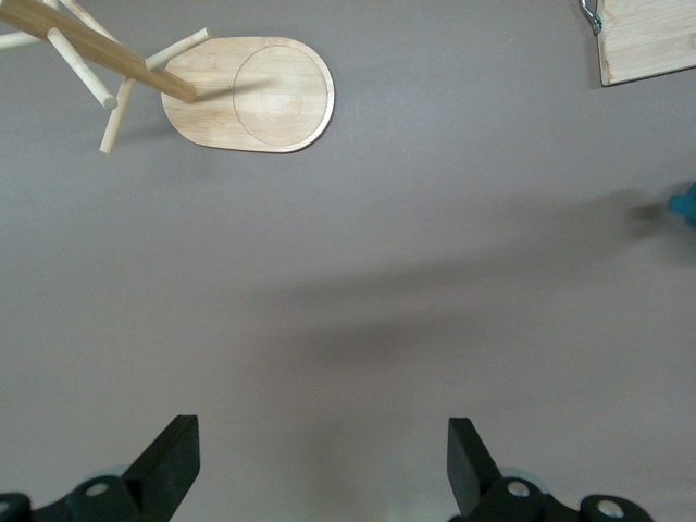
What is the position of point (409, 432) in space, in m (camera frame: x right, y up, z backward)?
(0.085, -0.244, -0.616)

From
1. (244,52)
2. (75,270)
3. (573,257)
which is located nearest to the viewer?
(244,52)

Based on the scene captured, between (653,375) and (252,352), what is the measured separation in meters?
0.561

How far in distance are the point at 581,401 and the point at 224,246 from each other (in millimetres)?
545

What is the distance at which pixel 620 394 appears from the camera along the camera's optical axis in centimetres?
58.8

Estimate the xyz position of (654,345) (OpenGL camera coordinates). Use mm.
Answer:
(414, -109, -572)

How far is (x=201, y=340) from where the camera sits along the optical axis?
1.975 feet

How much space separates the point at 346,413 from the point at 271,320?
176 millimetres

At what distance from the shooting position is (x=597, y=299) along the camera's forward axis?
56.3 centimetres

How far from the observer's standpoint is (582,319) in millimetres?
569

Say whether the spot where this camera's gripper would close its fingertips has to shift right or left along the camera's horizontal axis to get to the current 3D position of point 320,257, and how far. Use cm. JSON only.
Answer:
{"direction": "left", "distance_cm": 3.2}

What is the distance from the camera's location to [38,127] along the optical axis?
1.814ft

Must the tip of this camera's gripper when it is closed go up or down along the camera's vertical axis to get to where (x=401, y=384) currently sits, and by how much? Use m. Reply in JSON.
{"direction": "down", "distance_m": 0.107}

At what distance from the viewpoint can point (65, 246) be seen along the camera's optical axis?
22.98 inches

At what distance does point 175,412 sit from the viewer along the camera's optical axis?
0.628 meters

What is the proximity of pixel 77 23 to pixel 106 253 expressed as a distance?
0.348 m

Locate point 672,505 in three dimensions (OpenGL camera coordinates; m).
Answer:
(0.473, -0.353, -0.618)

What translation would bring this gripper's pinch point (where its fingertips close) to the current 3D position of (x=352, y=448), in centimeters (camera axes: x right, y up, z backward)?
(1.2, -21.0, -46.2)

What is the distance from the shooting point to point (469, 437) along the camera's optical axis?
131 millimetres

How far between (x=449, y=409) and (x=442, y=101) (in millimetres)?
421

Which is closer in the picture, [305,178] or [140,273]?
[305,178]

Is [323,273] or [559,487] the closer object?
[323,273]

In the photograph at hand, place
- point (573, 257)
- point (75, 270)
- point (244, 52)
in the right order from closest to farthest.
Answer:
point (244, 52)
point (573, 257)
point (75, 270)

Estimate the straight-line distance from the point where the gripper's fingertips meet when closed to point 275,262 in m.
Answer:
0.425

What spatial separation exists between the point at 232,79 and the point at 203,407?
1.505 feet

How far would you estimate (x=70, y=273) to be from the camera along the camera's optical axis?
1.940ft

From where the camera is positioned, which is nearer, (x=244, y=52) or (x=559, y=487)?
(x=244, y=52)
